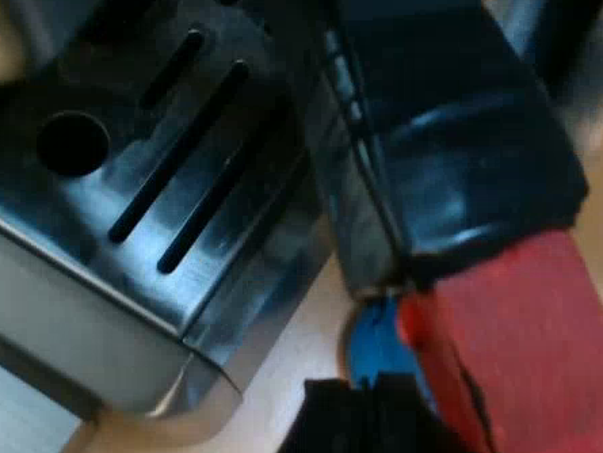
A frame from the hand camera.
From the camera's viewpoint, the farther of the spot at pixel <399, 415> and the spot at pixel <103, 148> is the spot at pixel <103, 148>.
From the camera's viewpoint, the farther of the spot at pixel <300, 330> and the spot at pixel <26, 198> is the spot at pixel <300, 330>.
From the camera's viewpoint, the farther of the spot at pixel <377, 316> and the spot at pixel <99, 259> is the spot at pixel <377, 316>.
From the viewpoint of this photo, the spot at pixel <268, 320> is 24.1 centimeters away.
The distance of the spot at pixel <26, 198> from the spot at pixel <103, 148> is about 2.4 centimeters.
